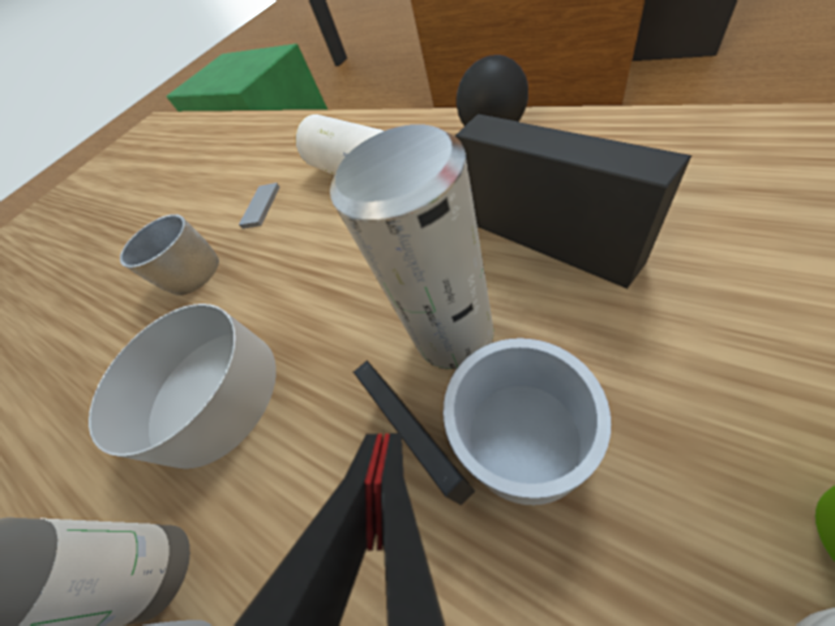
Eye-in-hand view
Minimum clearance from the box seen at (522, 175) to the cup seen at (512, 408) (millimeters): 83
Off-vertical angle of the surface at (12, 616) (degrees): 0
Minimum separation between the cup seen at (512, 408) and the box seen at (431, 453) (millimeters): 4
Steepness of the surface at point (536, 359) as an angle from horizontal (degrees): 89
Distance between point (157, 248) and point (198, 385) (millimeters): 175
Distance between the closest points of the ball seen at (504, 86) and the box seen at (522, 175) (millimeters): 76
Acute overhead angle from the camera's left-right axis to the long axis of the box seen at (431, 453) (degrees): 52
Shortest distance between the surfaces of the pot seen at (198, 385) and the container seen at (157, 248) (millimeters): 74
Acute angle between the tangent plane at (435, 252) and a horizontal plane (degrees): 90
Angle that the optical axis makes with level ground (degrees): 53
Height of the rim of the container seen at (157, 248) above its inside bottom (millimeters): 44
